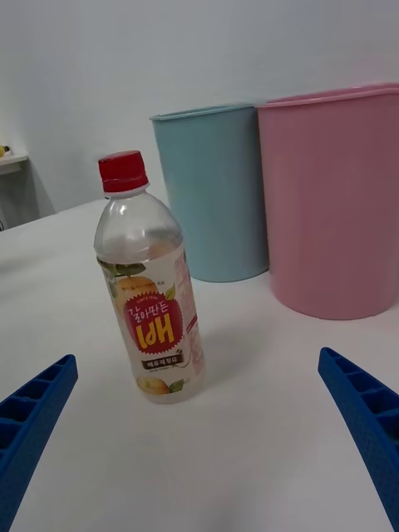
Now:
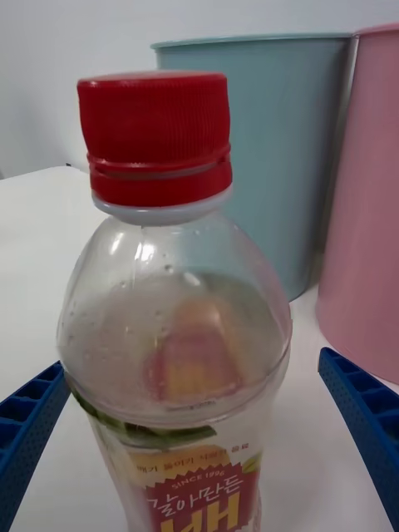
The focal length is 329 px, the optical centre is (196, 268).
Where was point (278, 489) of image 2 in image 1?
[220, 365]
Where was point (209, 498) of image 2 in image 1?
[154, 313]
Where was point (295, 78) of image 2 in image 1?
[226, 134]
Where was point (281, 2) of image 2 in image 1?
[240, 80]
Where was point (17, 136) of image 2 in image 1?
[69, 181]
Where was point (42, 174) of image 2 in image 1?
[89, 208]
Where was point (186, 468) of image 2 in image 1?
[140, 291]
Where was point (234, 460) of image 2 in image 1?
[160, 290]
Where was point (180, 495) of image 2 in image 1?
[141, 308]
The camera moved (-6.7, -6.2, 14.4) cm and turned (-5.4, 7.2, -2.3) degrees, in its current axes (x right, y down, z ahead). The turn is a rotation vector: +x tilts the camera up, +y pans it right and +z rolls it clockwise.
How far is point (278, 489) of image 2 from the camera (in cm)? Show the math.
Match in image 1: (220, 365)
Lens distortion: small
With the camera's turn undone = (220, 365) rotated by (5.4, -7.2, 2.3) degrees = (175, 332)
Parallax in y = 332 - 489 = -157 px
Pixels from centre = 332 - 268 = 64 px
Depth = (focal length * move down - pixels from centre * move ahead) / parallax = (329 * (-6.2) - 64 * 14.4) / (-157) = (-2039.8 - 921.6) / (-157) = -2961.4 / (-157) = 18.9 cm
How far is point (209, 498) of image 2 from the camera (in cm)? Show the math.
Match in image 1: (154, 313)
Lens distortion: too large to triangulate
Depth by eye: about 10.0 cm
